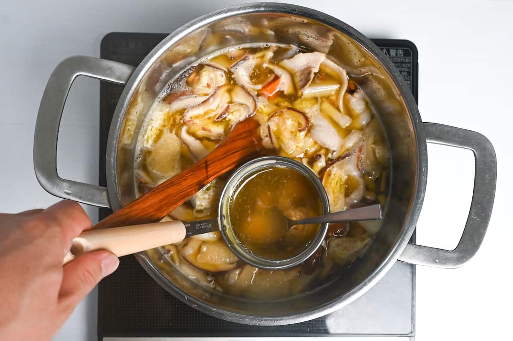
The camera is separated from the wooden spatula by 39.6 centimetres.
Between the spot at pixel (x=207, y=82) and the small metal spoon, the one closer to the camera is the small metal spoon.
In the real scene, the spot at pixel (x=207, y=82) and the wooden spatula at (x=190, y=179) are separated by 9.9 centimetres, point to point.
